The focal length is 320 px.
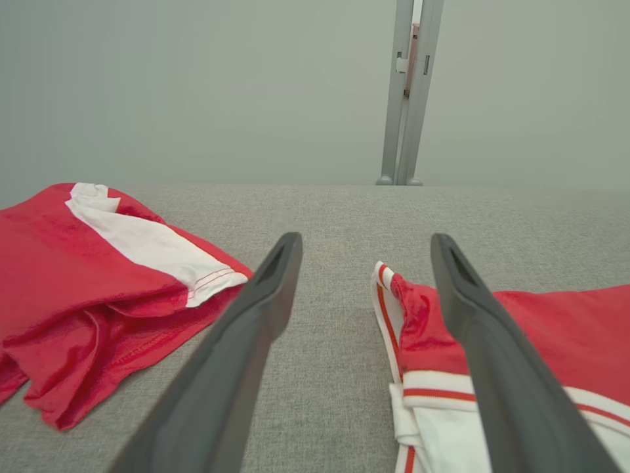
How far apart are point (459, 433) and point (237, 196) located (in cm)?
32.9

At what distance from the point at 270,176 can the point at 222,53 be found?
0.259m

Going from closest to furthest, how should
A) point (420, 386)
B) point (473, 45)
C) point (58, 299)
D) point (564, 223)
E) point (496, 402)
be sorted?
point (496, 402), point (420, 386), point (58, 299), point (564, 223), point (473, 45)

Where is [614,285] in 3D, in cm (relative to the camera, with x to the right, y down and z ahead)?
(25.6, 4.3, 24.3)

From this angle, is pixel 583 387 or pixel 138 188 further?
pixel 138 188

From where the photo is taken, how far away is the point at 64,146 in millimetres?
711

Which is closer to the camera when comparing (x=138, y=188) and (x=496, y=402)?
(x=496, y=402)

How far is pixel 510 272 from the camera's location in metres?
0.261

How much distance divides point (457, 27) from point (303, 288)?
0.598m

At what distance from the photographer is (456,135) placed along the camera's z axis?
26.73 inches

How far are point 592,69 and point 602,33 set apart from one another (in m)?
0.067

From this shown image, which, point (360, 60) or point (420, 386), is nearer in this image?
point (420, 386)

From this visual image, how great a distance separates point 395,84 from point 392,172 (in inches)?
7.69

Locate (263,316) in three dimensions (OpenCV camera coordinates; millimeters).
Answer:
(-12, 19, 78)

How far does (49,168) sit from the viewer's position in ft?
2.423

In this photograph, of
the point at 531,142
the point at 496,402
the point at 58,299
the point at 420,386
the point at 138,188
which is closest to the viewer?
the point at 496,402

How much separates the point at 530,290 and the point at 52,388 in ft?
1.072

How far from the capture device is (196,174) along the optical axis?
2.462ft

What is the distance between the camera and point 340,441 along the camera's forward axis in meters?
0.169

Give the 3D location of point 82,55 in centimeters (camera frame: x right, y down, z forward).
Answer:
(-42.4, -33.0, 61.1)

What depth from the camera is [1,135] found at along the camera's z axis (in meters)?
0.696

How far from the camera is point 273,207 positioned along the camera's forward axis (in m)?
0.365

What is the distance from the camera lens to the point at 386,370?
0.198m
